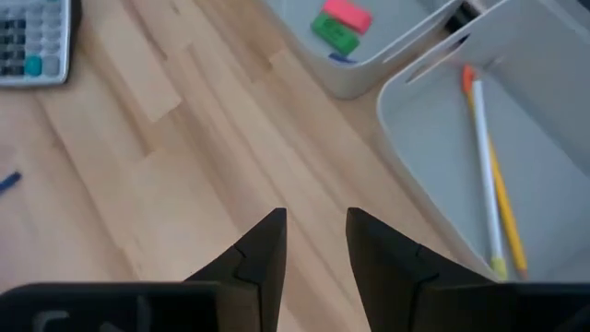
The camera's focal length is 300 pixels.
Does the green eraser at [340, 26] lie on the left-hand or right-hand side of the gripper?
Answer: Right.
How far away along the pointing direction is the green eraser at [340, 26] from the gripper fingertips?
Answer: 23.0 centimetres.
State the up/down offset of the green eraser at [340, 26] from the gripper's pointing line in the tool frame.
Answer: 8.4 centimetres up.
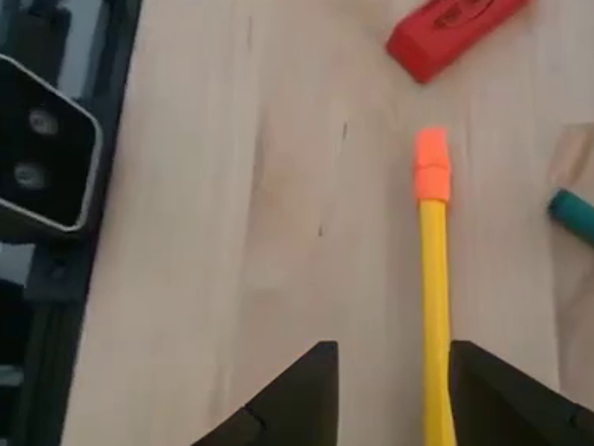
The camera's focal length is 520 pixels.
Does the red eraser at [465, 26] lie on the left-hand or right-hand side of the gripper?
Answer: Right.
How far away along the pointing direction is the red eraser at [465, 26] from the gripper fingertips?
Answer: 8.6 centimetres.
State the up/down offset of the red eraser at [465, 26] from the gripper's pointing line in the tool frame.
Answer: 7.1 centimetres up.
